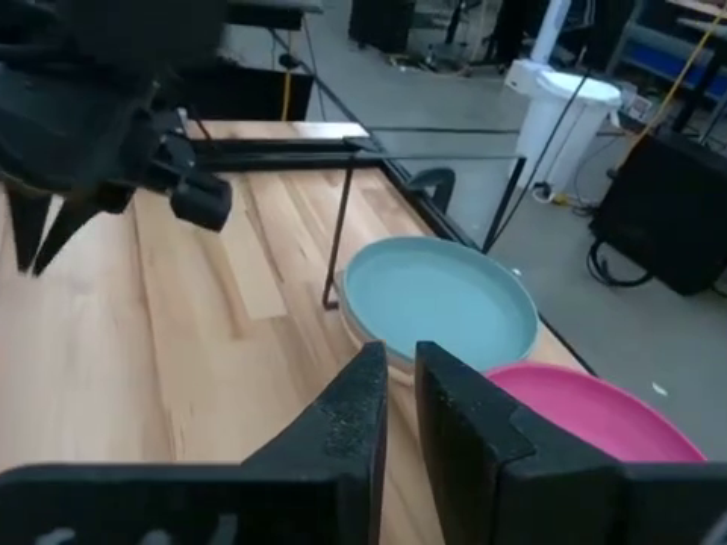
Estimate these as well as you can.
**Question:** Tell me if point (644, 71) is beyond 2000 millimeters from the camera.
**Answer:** Yes

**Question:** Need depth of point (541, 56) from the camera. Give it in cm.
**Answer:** Roughly 469.0 centimeters from the viewpoint.

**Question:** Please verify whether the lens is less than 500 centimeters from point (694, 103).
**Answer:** Yes

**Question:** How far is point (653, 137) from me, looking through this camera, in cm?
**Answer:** Close to 228.5 centimeters.

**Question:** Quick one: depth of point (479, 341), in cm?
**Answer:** Estimated at 47.5 centimeters.

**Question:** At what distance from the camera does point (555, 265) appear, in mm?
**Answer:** 2397 millimeters, roughly.

